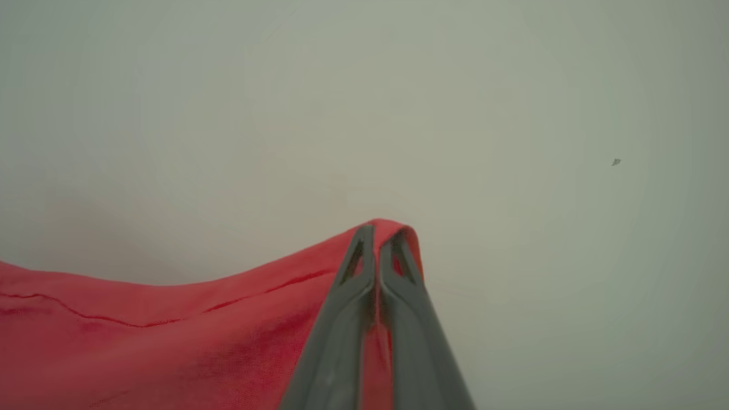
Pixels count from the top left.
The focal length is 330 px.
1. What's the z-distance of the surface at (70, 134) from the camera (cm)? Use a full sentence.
The z-distance from the camera to the surface at (70, 134) is 28 cm.
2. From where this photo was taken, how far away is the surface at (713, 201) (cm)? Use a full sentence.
By my estimate, the surface at (713, 201) is 25 cm from the camera.
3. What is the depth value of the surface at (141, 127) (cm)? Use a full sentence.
Measured from the camera, the surface at (141, 127) is 28 cm away.
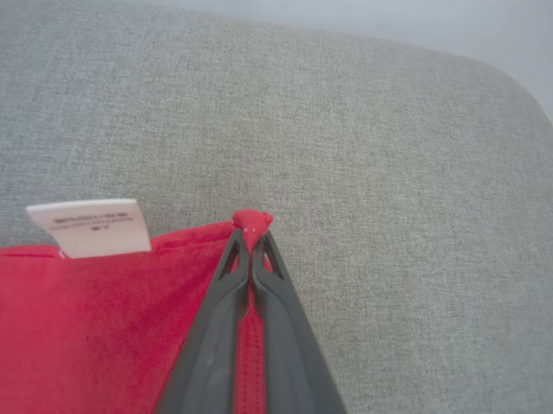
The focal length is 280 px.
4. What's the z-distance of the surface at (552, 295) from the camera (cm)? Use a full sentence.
The z-distance from the camera to the surface at (552, 295) is 17 cm.
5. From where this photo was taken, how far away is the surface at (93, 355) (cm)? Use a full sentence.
By my estimate, the surface at (93, 355) is 11 cm from the camera.
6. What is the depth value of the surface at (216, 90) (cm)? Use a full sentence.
Measured from the camera, the surface at (216, 90) is 16 cm away.
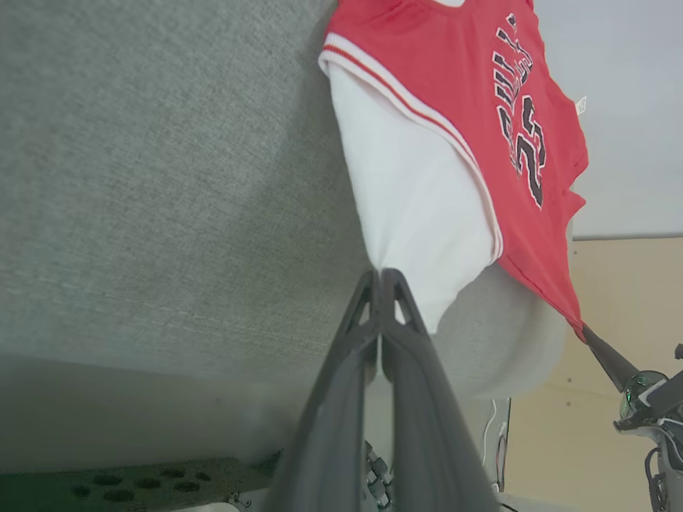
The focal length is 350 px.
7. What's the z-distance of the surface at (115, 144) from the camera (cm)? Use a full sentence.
The z-distance from the camera to the surface at (115, 144) is 12 cm.
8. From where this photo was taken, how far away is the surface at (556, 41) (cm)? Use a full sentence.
By my estimate, the surface at (556, 41) is 60 cm from the camera.
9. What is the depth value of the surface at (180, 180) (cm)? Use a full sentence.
Measured from the camera, the surface at (180, 180) is 13 cm away.
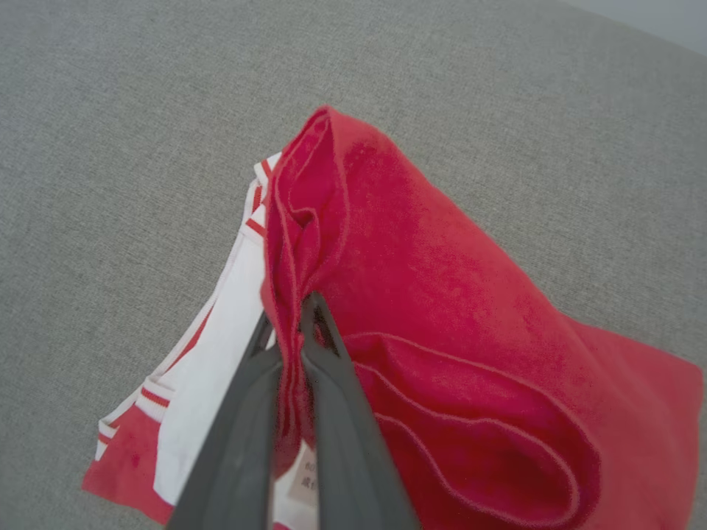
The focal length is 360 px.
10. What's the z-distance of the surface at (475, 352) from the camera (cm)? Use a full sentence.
The z-distance from the camera to the surface at (475, 352) is 16 cm.
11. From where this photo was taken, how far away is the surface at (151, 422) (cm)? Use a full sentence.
By my estimate, the surface at (151, 422) is 15 cm from the camera.
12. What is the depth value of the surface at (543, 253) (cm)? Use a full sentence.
Measured from the camera, the surface at (543, 253) is 19 cm away.
